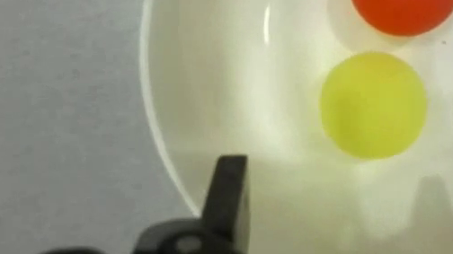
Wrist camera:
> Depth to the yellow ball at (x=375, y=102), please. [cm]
Approximately 24.2cm.
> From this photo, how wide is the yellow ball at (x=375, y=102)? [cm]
Approximately 4.0cm.
